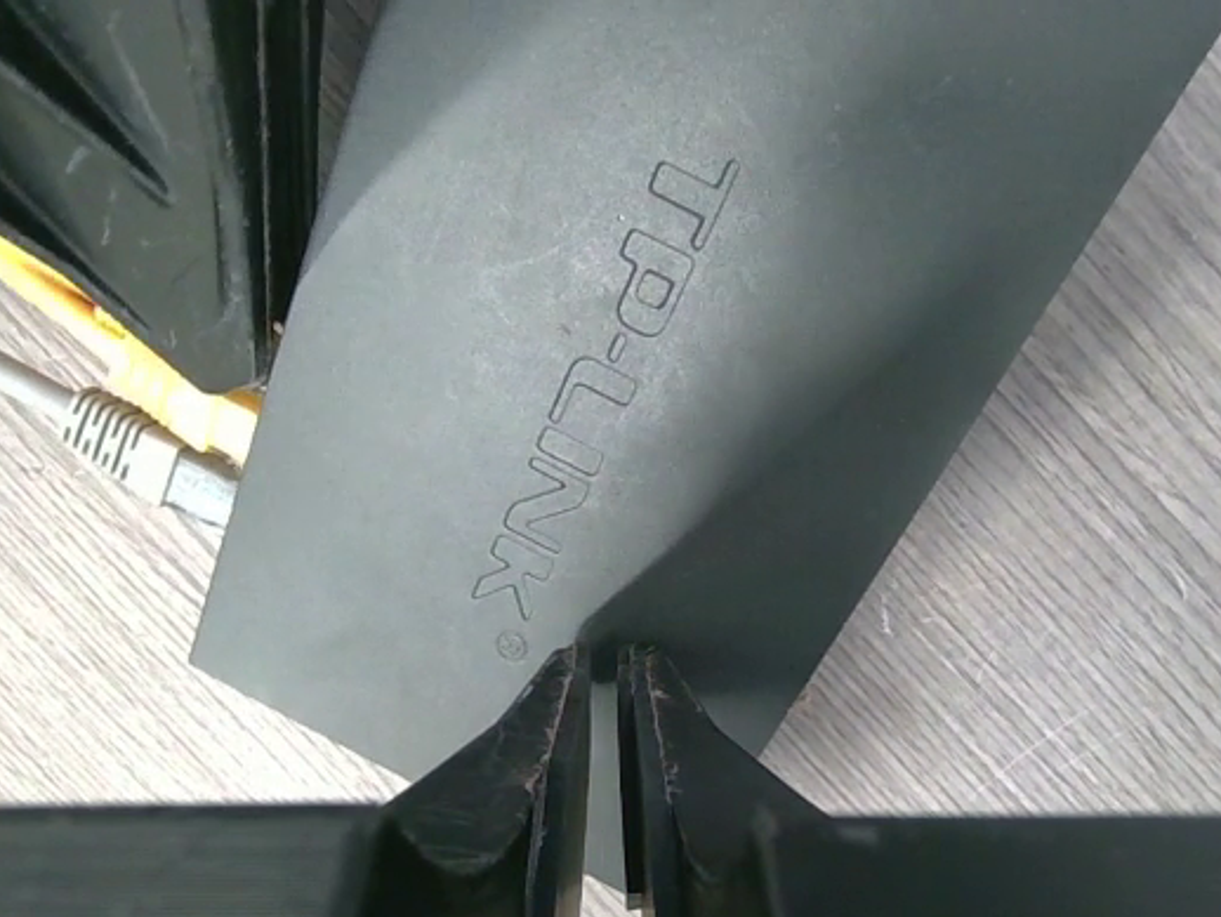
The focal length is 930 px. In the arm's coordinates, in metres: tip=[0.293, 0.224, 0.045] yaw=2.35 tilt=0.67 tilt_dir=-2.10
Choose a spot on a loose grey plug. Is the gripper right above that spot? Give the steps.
Loose grey plug: at (152, 460)
Where the gripper would land: (606, 675)
Gap right in the image: about -0.079 m
Gap up in the image: about 0.033 m
Image right, in the arm's axes = (cos(yaw), sin(yaw)) = (cos(2.35), sin(2.35)) = (-0.703, 0.711)
Image up, in the arm's axes = (-sin(yaw), cos(yaw)) = (-0.711, -0.703)
Move = gap right * image right + gap up * image up = -0.079 * (-0.703, 0.711) + 0.033 * (-0.711, -0.703) = (0.032, -0.079) m
Goal = tip + move = (0.293, 0.224) + (0.032, -0.079) = (0.325, 0.145) m
Length of the move = sqrt(0.032^2 + (-0.079)^2) = 0.085 m
Lined up (within 0.02 m)? 0.085 >= 0.02, so no
